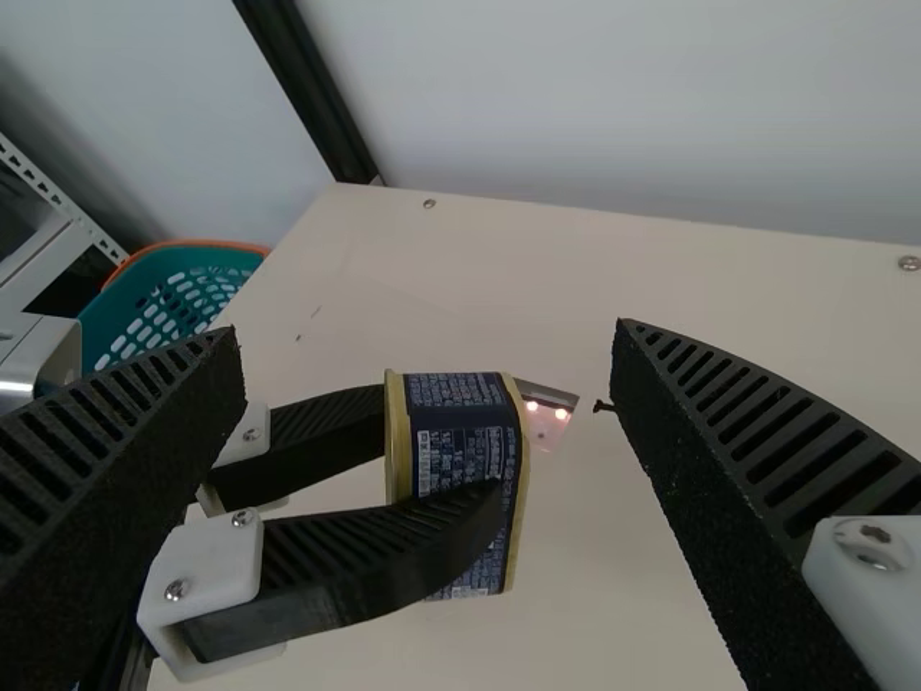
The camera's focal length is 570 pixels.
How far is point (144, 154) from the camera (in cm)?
101.0
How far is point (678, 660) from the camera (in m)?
0.321
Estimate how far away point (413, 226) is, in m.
0.635
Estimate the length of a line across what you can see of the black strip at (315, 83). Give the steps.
Actual size ≈ 5.4 cm
Opposite edges: (290, 98), (330, 75)
Size in the image = √((330 - 290)² + (98 - 75)²) = 46 px
